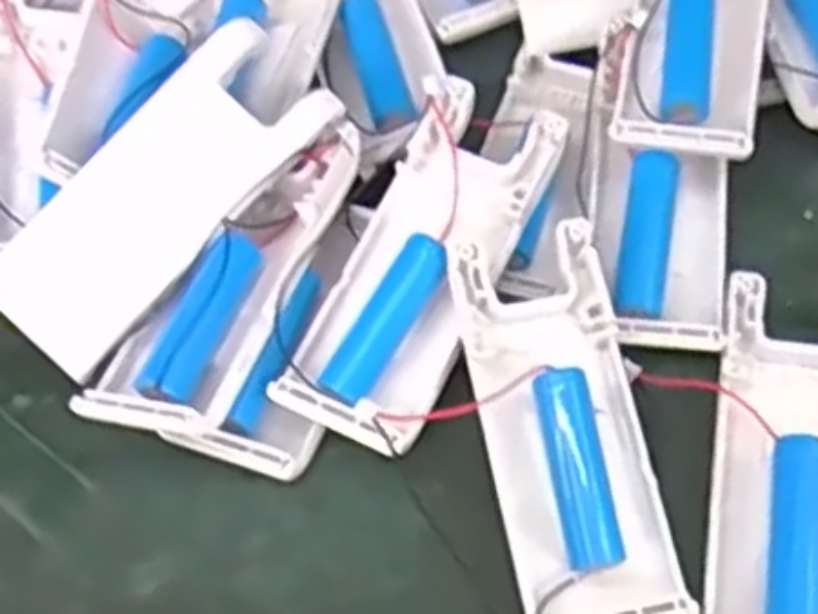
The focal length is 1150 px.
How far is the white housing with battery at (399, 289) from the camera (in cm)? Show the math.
Edge pixels: (538, 111), (366, 447)
True span ≈ 10.4 cm
Span in the image = √((538 − 366)² + (447 − 111)²) = 377 px
Distance from the camera = focal length × true span / span in the image = 1150 × 10.4 / 377 = 31.7 cm
